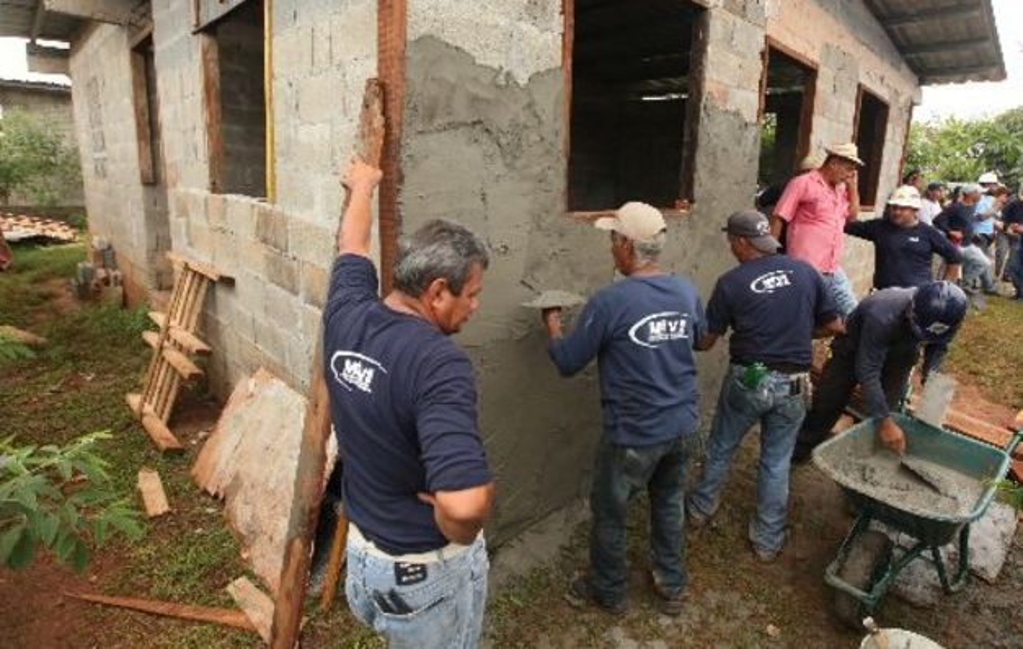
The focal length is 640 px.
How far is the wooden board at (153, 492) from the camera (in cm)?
430.7
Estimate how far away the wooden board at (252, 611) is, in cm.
331.1
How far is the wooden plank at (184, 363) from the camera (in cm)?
514.5
